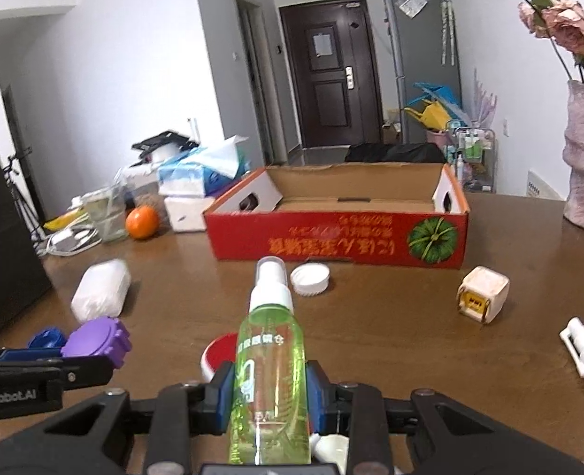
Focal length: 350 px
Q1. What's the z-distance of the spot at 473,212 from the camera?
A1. 52.3 cm

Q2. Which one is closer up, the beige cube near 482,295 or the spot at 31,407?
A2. the spot at 31,407

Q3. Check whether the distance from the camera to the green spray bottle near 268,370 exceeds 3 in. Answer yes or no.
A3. yes

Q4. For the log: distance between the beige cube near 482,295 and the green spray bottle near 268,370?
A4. 24.7 cm

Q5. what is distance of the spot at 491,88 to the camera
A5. 171.1 cm

